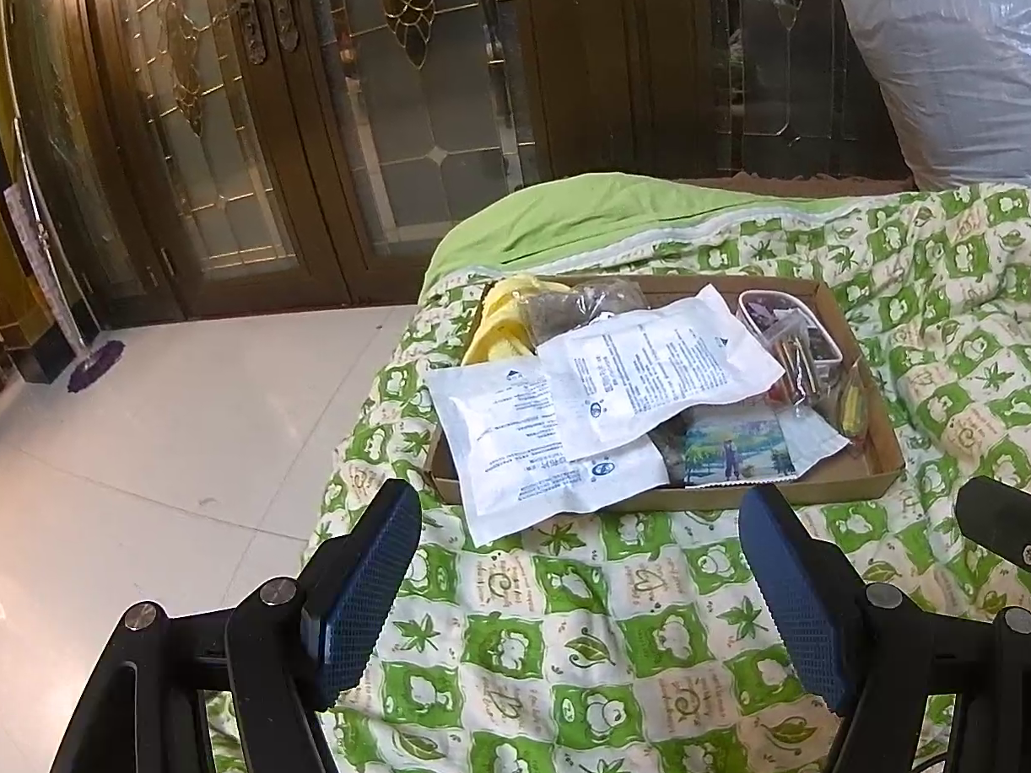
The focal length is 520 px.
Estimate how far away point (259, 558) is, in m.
0.817
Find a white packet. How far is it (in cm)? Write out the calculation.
Position in the image: (624, 372)
Edges: (554, 402), (753, 335)
Apparent span = √((753 - 554)² + (402 - 335)²) = 210 px
True span ≈ 14.1 cm
Distance = focal length · true span / apparent span = 520 · 14.1 / 210 = 34.9 cm
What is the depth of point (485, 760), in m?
0.205
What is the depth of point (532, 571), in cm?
28.8
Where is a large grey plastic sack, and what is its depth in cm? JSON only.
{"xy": [985, 113], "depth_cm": 37.5}
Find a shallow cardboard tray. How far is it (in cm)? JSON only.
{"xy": [830, 486], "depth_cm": 29.1}
